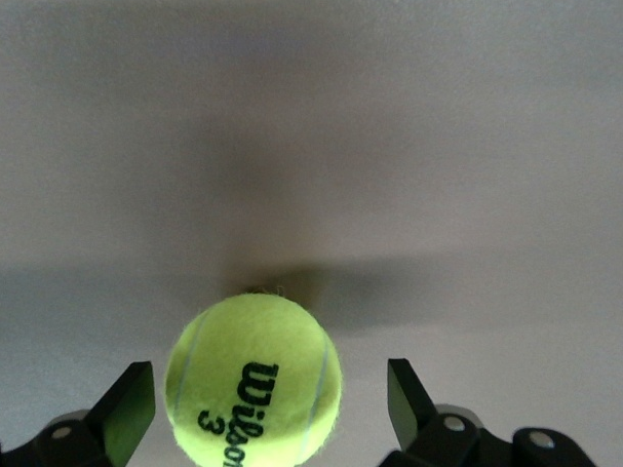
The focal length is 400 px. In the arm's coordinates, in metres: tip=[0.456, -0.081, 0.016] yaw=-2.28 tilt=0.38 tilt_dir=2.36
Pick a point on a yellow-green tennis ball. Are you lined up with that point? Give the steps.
Yellow-green tennis ball: at (255, 382)
Spot straight below the gripper: (275, 323)
Gap right in the picture ≈ -0.002 m
Gap up in the picture ≈ 0.025 m (as if seen from straight overhead; perspective puts the point's pixel below the landing spot)
Picture right, in the arm's axes = (cos(yaw), sin(yaw)) = (cos(-2.28), sin(-2.28)) = (-0.651, -0.759)
Picture up, in the arm's axes = (-sin(yaw), cos(yaw)) = (0.759, -0.651)
Move = gap right × picture right + gap up × picture up = -0.002 × (-0.651, -0.759) + 0.025 × (0.759, -0.651) = (0.020, -0.015) m
New position = tip + move = (0.456, -0.081) + (0.020, -0.015) = (0.476, -0.096) m
Distance to move = √(0.020² + (-0.015)²) = 0.025 m
Lined up (within 0.02 m)? 0.025 ≥ 0.02, so no
